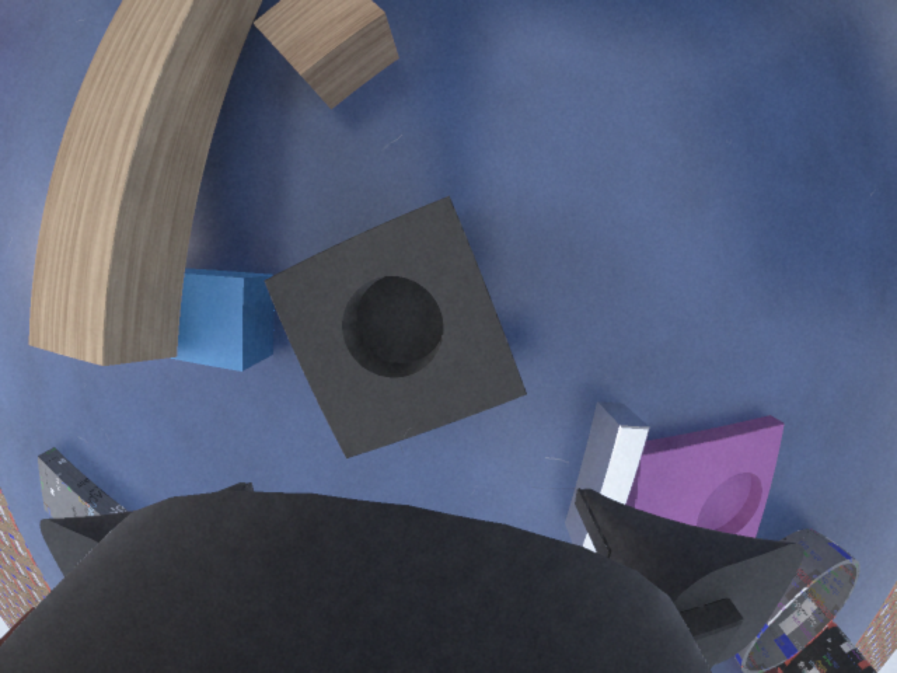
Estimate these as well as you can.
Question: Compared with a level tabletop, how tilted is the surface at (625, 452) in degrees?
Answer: 0

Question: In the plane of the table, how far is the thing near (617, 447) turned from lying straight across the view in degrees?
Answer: 83

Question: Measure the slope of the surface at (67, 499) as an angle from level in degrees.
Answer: 0

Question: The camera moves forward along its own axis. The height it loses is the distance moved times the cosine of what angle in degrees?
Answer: 11

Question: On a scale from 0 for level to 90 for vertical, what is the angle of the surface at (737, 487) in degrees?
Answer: 0

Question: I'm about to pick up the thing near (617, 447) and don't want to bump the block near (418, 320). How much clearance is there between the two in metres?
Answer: 0.04

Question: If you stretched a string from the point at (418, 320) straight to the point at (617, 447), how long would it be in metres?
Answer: 0.09

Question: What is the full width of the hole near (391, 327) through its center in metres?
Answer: 0.03

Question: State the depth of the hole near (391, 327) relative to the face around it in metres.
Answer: 0.02

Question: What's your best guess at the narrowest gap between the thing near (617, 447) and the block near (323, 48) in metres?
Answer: 0.18

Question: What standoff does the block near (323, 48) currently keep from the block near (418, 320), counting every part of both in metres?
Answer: 0.07

